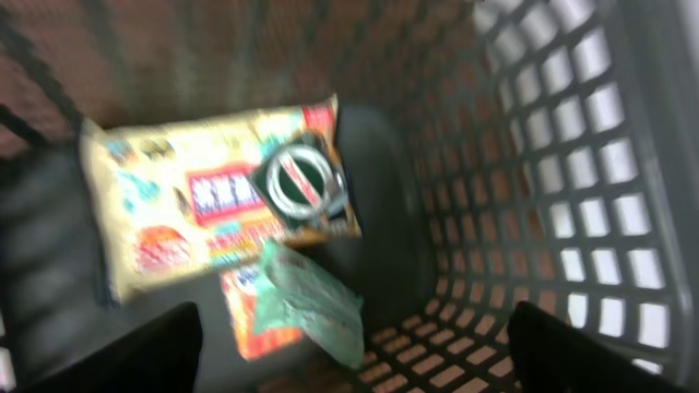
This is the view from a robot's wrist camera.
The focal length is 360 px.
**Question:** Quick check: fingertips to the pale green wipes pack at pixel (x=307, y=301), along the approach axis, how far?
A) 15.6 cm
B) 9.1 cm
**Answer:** A)

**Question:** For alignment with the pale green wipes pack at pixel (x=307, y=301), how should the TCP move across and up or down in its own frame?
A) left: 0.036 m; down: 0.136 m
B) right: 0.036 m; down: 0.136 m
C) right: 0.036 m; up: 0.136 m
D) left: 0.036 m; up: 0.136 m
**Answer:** A)

